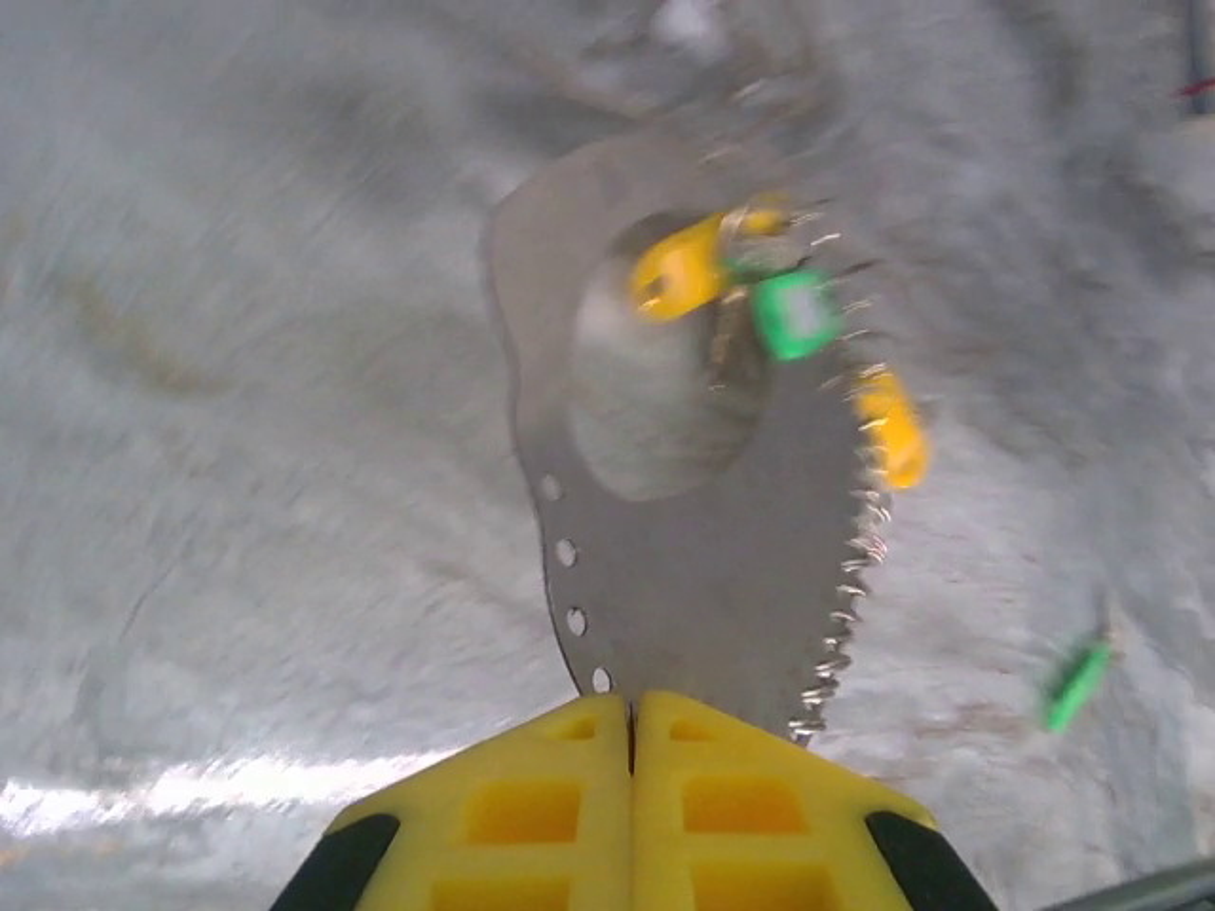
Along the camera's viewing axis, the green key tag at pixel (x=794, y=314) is 193 mm out.
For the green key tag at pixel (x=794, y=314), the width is 20 mm.
